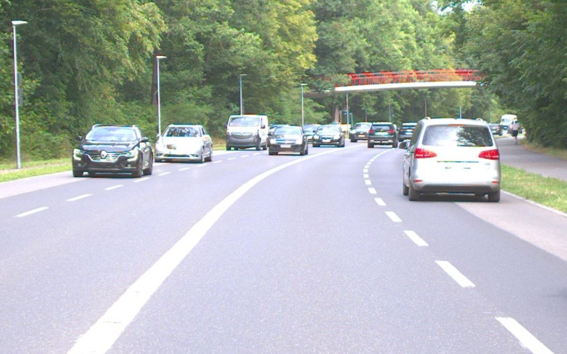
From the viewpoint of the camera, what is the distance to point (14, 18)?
7439 cm

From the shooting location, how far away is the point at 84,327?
13496mm

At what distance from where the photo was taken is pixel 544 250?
22.5m

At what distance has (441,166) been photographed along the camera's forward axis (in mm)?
36165

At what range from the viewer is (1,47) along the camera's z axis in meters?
67.9

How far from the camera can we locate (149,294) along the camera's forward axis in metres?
16.1

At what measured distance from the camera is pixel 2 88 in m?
68.2

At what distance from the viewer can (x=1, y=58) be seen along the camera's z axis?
67.4m

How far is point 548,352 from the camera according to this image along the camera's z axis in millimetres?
12445
